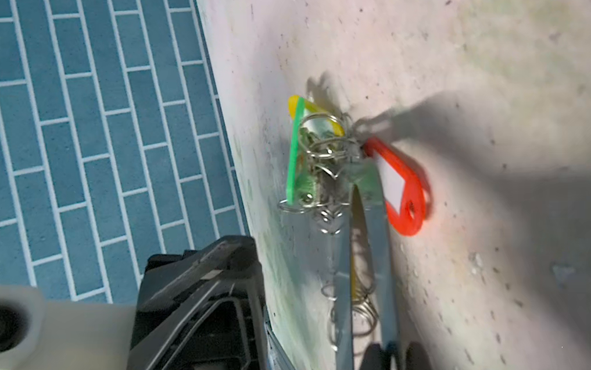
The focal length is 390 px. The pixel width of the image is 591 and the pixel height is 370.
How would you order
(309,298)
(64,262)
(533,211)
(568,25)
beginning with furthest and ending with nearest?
(64,262), (309,298), (533,211), (568,25)

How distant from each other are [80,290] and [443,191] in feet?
2.298

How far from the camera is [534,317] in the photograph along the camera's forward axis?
9.0cm

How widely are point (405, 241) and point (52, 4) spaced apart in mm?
757

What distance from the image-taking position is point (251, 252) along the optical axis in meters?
0.185

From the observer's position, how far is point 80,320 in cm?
23.0

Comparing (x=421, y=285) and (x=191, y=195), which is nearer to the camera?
(x=421, y=285)

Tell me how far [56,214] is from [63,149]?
0.302ft

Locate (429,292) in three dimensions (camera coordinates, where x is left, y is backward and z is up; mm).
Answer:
(-49, -140, -36)

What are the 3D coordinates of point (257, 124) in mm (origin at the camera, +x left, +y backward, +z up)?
(32, -396, 55)

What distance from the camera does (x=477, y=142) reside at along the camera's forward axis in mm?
94

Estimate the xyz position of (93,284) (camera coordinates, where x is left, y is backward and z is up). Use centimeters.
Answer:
(28.9, -70.9, -13.5)

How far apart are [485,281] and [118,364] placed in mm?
184

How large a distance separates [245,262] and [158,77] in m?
0.620

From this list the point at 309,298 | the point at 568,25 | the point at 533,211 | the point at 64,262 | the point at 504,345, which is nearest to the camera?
the point at 568,25

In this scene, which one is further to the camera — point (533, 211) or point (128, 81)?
point (128, 81)

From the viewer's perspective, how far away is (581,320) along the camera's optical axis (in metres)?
0.076

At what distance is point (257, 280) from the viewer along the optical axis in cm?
18.9

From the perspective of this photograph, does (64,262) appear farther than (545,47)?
Yes

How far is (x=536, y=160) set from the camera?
3.02 inches

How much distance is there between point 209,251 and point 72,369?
0.277ft

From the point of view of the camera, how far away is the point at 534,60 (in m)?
0.071

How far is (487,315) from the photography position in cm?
10.9
